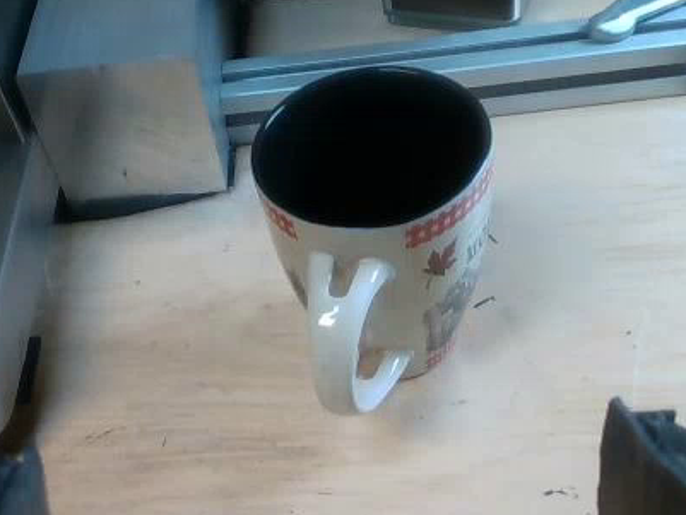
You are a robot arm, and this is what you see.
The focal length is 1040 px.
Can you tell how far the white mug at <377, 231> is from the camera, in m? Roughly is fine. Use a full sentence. From where the picture was taken, the white mug at <377, 231> is about 0.33 m away.
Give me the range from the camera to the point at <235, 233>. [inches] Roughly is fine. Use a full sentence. The distance between the lens and the point at <235, 233> is 19 in.
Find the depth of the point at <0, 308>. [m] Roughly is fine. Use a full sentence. From the viewpoint of this photo, the point at <0, 308> is 0.40 m away.
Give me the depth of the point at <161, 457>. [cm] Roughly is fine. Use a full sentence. Along the camera's viewing axis, the point at <161, 457> is 40 cm out.
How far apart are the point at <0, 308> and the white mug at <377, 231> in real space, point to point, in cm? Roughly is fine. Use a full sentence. The direct distance between the point at <0, 308> and the white mug at <377, 231> works out to 16 cm.
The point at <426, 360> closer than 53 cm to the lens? Yes
